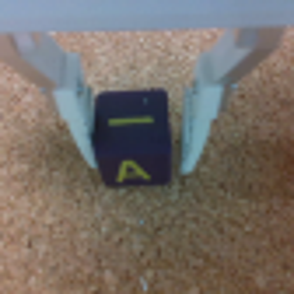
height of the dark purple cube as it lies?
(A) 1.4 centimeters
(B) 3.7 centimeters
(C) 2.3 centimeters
B
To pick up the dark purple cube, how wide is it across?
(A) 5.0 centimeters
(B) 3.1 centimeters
B
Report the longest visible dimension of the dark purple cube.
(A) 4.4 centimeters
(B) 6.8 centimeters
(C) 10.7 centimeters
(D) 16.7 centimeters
A
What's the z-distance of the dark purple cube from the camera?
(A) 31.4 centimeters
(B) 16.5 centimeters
B
